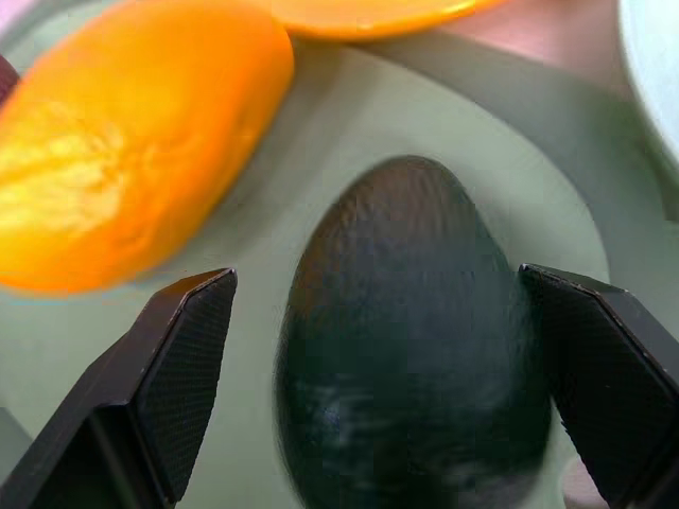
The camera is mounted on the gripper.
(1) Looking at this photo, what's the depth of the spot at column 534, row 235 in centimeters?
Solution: 11.9
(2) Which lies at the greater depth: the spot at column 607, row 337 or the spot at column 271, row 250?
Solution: spot at column 271, row 250
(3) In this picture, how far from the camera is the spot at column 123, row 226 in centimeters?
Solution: 10.0
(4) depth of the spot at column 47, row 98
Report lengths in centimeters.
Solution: 9.4
